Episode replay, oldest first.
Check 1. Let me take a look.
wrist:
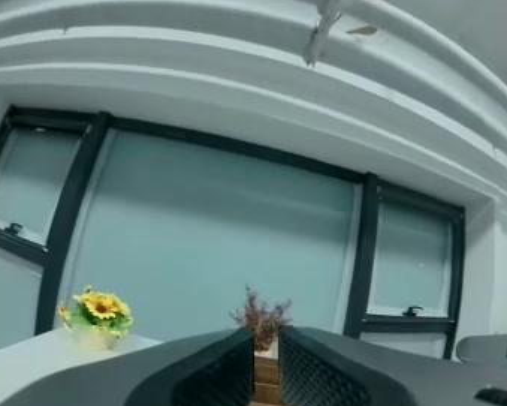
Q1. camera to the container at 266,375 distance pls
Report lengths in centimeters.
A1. 47.2 cm.

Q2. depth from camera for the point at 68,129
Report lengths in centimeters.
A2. 116.2 cm.

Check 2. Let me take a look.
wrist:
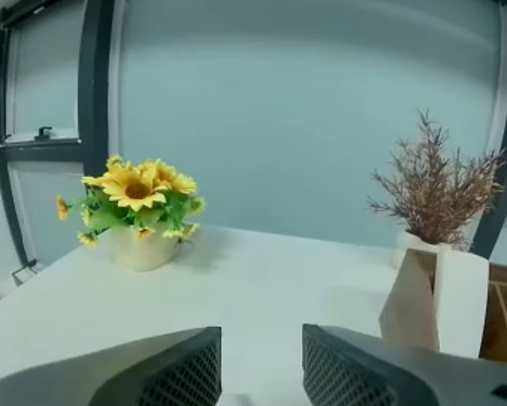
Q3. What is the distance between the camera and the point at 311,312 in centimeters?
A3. 28.0 cm.

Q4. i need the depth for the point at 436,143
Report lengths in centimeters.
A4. 30.2 cm.

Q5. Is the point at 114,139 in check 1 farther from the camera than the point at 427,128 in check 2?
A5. Yes.

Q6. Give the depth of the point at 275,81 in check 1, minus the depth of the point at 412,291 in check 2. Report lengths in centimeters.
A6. 85.4 cm.

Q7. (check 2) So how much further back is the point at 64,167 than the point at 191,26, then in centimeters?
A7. 22.8 cm.

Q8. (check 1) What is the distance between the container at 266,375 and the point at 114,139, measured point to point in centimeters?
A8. 141.0 cm.

